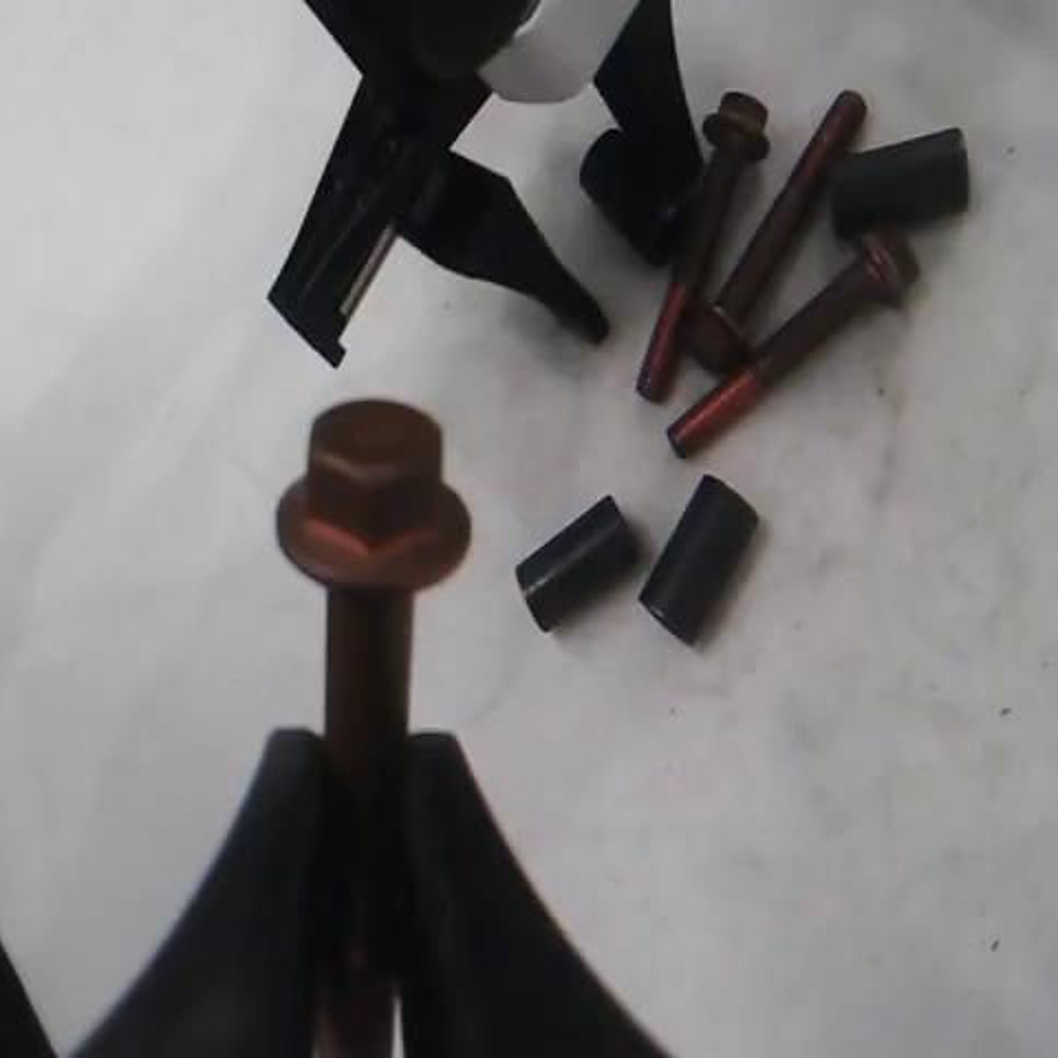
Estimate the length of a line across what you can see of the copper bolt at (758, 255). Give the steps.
Physical size ≈ 7.6 cm
Edge pixels: (704, 364), (838, 96)
Size in the image = √((838 − 704)² + (364 − 96)²) = 300 px
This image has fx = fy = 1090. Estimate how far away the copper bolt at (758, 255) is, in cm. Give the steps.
Depth = focal length × physical size / size in the image = 1090 × 7.6 / 300 = 27.6 cm
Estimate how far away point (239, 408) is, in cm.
37.6
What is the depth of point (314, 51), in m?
0.39
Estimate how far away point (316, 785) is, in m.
0.10
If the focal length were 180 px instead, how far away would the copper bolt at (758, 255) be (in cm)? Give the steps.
Depth = focal length × physical size / size in the image = 180 × 7.6 / 300 = 4.6 cm
